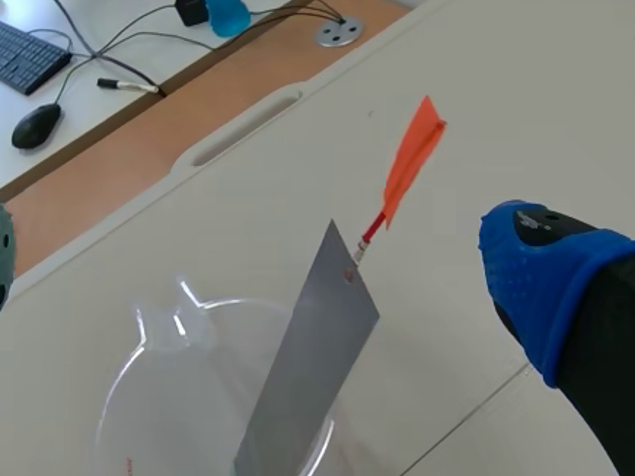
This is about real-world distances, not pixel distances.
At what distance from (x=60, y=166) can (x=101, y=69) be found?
226mm

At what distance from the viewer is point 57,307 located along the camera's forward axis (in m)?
0.377

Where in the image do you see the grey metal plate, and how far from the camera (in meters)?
(300,371), 0.210 meters

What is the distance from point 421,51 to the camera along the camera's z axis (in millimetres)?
438

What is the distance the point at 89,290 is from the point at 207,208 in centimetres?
9.6

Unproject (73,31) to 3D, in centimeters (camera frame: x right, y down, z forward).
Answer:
(-47.6, -40.3, 107.1)

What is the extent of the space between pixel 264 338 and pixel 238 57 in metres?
0.755

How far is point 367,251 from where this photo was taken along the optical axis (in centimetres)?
34.2

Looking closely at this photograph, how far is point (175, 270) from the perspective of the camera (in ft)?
1.218

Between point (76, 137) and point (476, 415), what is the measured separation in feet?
2.590

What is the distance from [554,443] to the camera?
0.255m

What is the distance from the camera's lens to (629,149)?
1.098 ft

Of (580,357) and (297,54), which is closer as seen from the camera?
(580,357)

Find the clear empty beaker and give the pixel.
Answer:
(184, 451)

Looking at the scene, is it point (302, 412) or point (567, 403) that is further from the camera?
point (567, 403)

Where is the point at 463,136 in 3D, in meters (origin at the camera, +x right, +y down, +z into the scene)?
(0.096, -0.068, 0.376)

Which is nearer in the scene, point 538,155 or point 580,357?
point 580,357

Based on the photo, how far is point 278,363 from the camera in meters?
0.225

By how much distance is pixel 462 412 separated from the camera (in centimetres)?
27.4
